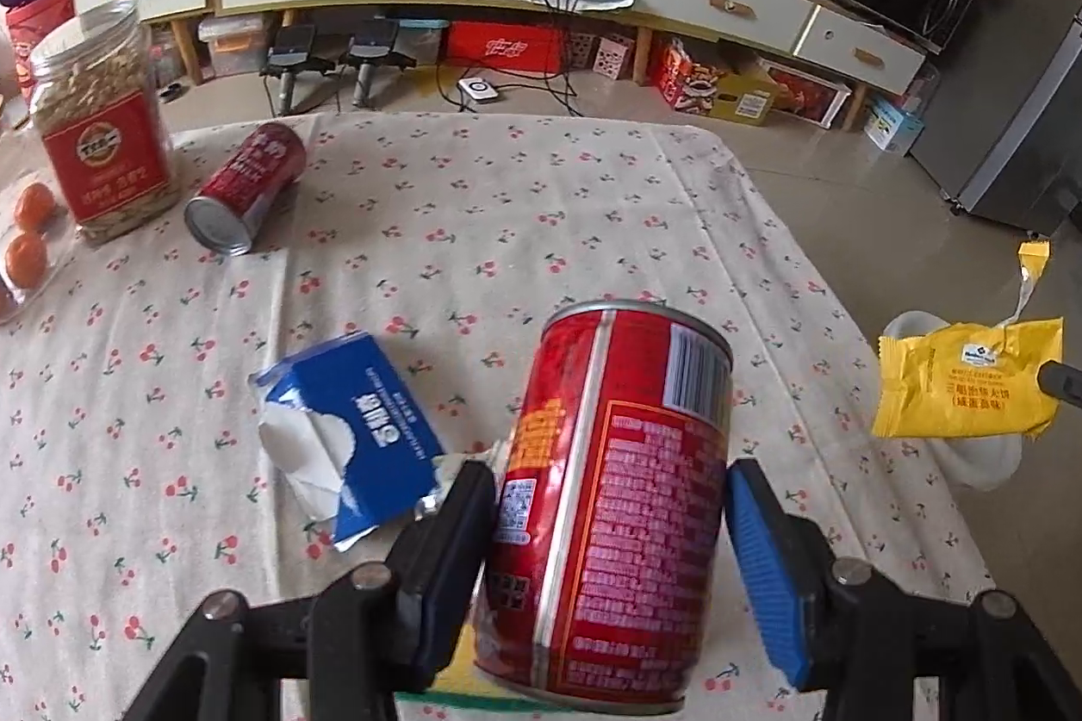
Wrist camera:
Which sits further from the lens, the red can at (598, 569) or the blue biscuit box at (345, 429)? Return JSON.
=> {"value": "blue biscuit box"}
